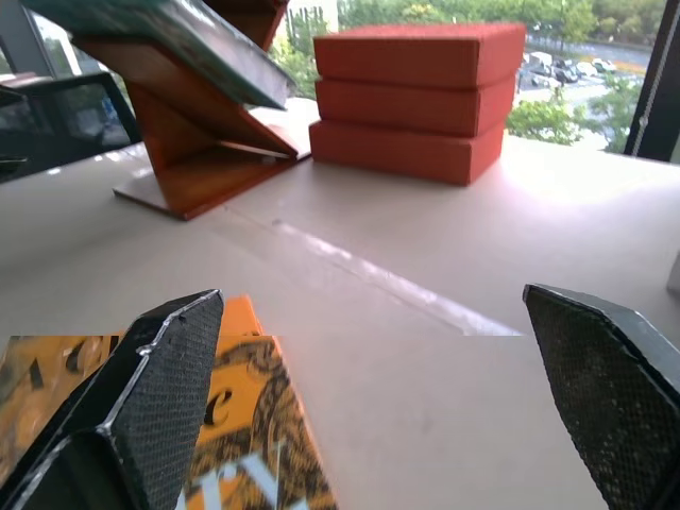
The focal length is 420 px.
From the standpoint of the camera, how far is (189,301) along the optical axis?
0.294ft

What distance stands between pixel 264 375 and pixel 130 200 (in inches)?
15.18

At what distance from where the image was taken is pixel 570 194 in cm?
40.4

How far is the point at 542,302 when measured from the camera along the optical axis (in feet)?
0.306

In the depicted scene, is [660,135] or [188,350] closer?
[188,350]

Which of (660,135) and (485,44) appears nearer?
(485,44)

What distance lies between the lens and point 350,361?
25.6 cm

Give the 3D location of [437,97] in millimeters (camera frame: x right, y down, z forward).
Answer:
(112, -170, 450)

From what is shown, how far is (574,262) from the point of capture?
0.308 metres

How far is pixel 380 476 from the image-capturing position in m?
0.193

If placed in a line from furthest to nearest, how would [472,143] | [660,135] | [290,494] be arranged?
[660,135]
[472,143]
[290,494]

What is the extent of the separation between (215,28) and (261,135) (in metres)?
0.176

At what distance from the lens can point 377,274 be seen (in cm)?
32.9

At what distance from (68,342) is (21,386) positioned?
0.101ft

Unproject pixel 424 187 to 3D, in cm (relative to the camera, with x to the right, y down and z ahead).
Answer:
(9.9, -7.3, 45.7)

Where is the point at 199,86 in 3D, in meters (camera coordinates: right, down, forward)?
(-0.144, -0.181, 0.448)

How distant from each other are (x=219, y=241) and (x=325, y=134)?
225 millimetres

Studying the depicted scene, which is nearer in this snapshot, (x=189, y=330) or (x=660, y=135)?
(x=189, y=330)

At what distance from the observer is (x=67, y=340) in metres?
0.239

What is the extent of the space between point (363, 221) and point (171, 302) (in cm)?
32.5

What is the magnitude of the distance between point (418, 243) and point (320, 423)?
0.188 m

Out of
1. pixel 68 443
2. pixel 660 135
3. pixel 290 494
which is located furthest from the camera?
pixel 660 135

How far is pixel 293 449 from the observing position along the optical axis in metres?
0.190
